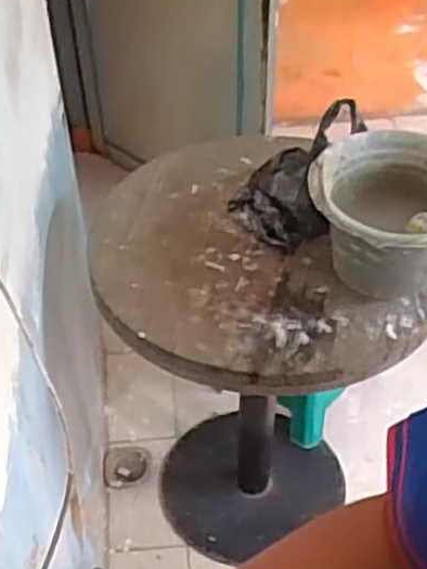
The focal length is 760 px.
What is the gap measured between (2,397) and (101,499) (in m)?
0.964

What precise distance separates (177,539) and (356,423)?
0.555 metres

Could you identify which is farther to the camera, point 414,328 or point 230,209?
point 230,209

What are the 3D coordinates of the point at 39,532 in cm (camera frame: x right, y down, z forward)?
(-23.5, 33.4, 98.9)

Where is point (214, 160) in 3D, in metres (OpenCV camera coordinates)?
(0.000, -0.225, 1.433)

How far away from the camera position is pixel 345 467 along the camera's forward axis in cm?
183.1

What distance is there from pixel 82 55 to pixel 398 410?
4.874 ft

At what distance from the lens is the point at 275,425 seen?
6.254 ft

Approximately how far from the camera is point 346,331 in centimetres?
110.8

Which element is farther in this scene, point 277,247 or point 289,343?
point 277,247

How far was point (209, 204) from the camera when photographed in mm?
1351

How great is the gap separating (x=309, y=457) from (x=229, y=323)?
835mm

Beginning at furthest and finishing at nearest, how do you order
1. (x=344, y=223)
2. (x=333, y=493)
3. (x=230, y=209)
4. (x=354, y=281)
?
(x=333, y=493)
(x=230, y=209)
(x=354, y=281)
(x=344, y=223)

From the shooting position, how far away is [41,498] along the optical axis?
40.11 inches

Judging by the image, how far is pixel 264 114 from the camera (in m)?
2.210

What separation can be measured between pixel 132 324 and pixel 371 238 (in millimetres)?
368

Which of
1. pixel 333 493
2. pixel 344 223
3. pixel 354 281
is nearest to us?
pixel 344 223

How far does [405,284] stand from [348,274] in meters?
0.088

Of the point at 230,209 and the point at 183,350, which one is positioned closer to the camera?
the point at 183,350

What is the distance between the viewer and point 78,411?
1604 millimetres

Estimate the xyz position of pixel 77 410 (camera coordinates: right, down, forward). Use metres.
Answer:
(-0.291, 0.269, 1.598)

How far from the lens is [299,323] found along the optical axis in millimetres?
1125

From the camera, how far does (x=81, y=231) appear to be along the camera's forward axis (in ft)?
5.548
